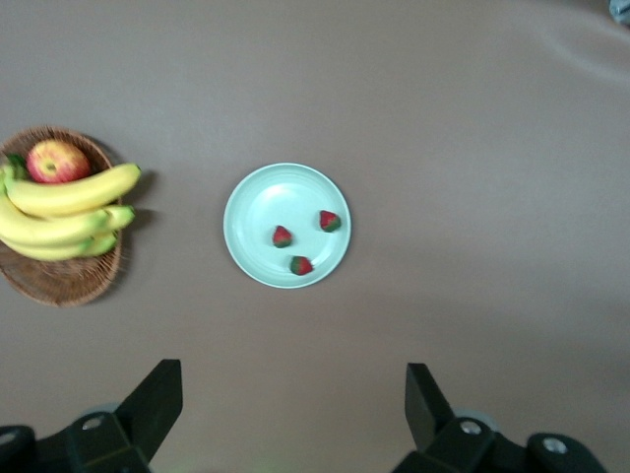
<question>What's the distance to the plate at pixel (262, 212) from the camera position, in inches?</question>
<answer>Estimated at 24.3 in.</answer>
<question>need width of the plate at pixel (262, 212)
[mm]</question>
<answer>Best guess: 203 mm.</answer>
